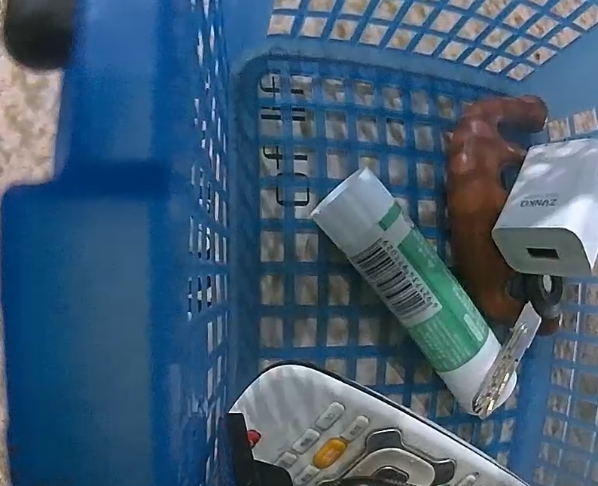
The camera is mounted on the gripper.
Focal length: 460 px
Can you tell if the blue plastic basket at (119, 261) is more than 8 cm away from the camera? Format: JSON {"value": false}
What distance separates point (430, 449) from point (462, 139), in centimetres? Format: JSON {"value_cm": 12.2}
Point to a white remote. Format: JSON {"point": [360, 450]}
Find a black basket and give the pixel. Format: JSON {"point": null}
Say the depth of point (499, 375). Give it in centimetres. Format: JSON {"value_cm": 17.0}
